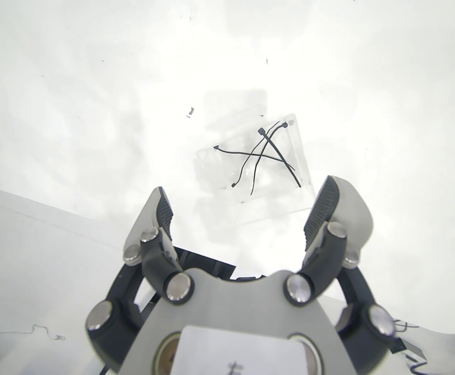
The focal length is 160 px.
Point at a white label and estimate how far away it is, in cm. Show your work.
Position in the image: (204, 351)
Endpoints: (177, 350), (304, 350)
Size in pixels = 304 - 177 = 127 px
True size ~ 3.4 cm
Depth = focal length * true size / size in pixels = 160 * 3.4 / 127 = 4.3 cm
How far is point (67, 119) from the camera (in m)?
0.19
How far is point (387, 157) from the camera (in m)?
0.17
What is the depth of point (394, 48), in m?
0.13
